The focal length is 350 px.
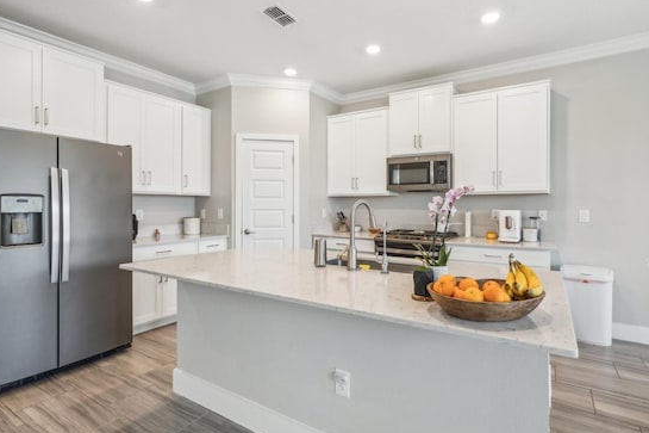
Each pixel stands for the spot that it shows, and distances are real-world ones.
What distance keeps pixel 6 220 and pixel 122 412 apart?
1.47 metres

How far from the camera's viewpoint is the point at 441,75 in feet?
12.8

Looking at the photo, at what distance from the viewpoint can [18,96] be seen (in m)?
2.77

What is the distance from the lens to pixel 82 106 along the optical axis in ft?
10.3

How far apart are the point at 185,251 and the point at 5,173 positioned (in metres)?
1.64

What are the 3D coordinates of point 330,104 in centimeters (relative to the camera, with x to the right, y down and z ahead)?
(9, -152, 466)

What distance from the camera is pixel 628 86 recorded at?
3.01 m

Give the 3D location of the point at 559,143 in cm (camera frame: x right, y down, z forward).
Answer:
(235, -73, 332)

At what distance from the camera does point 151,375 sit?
2.69 metres

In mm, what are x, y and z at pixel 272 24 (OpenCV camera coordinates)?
(-431, -1603, 2877)

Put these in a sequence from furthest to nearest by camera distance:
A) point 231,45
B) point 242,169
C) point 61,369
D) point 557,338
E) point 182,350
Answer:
1. point 242,169
2. point 231,45
3. point 61,369
4. point 182,350
5. point 557,338

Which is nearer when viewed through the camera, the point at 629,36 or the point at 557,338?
the point at 557,338

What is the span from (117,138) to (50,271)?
141cm

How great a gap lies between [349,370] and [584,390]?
1799 mm

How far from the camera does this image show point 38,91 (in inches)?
113

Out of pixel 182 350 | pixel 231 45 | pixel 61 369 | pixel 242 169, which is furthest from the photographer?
pixel 242 169

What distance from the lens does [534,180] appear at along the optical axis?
322cm

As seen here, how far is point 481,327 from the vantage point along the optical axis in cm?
107

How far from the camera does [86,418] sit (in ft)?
7.16

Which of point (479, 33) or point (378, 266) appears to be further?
point (378, 266)

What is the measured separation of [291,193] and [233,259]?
79.6 inches

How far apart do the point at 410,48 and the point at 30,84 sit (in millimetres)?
3187

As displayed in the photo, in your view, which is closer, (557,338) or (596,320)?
(557,338)
